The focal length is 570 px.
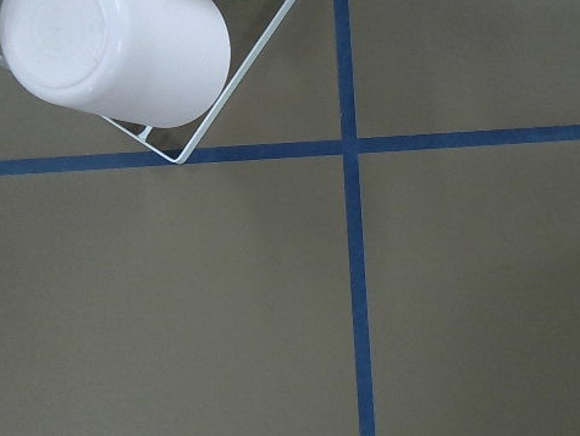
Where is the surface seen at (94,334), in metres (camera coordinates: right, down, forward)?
(-0.126, 0.075, 0.375)

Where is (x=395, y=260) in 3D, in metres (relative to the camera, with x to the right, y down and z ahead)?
(0.067, 0.027, 0.364)

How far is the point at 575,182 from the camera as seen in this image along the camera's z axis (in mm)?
357

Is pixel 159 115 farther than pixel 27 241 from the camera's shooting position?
No

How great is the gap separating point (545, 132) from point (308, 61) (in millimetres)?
159

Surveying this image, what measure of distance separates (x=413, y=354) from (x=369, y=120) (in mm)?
153

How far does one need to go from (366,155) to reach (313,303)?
0.332 ft

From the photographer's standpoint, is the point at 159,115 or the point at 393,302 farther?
the point at 393,302

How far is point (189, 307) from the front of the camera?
0.371 m

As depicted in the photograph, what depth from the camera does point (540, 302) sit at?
35.8 cm

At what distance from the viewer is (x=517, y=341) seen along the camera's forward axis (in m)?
0.359

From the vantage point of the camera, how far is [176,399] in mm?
372

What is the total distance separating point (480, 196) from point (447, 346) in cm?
9.8

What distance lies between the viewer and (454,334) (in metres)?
0.362

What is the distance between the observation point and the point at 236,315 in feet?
1.213

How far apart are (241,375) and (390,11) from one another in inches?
10.01

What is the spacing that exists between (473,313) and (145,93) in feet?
0.799

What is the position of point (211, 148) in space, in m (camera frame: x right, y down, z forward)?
(-0.051, -0.045, 0.370)

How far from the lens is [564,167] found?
35.7 centimetres

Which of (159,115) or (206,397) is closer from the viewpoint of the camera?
(159,115)

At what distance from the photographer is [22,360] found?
0.378 meters
